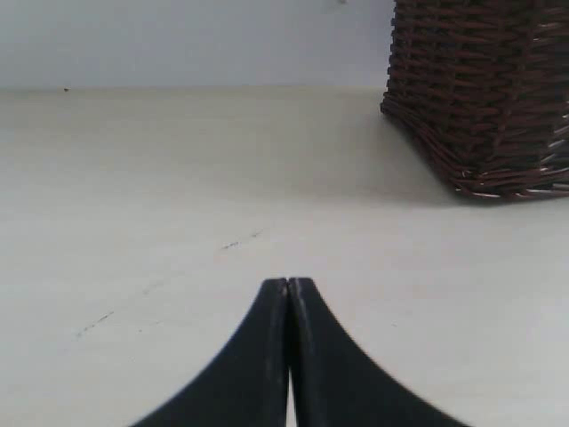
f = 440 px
Operator: Give me the depth of the basket near <484, 89>.
Options: 206 millimeters | 389 millimeters
Robot: 389 millimeters
Operator: The bare table near <178, 197> is how far from the camera?
Options: 217 millimeters | 155 millimeters | 428 millimeters | 305 millimeters
Robot: 428 millimeters
Operator: How far off is the spot at pixel <328, 254> from whoever took this picture?
Options: 366 millimeters | 193 millimeters | 102 millimeters
Robot: 366 millimeters
Operator: How far into the scene is the spot at pixel <335, 150>, counting from the camera?
Options: 362 millimeters | 511 millimeters | 256 millimeters
Robot: 511 millimeters
Operator: Tell me the distance from the viewpoint to the spot at pixel <203, 17>.
Options: 610 millimeters | 1210 millimeters
Robot: 610 millimeters
Operator: From the camera, how far is the spot at pixel <80, 314>?
Options: 310 millimeters | 1321 millimeters | 2729 millimeters | 640 millimeters
Robot: 310 millimeters
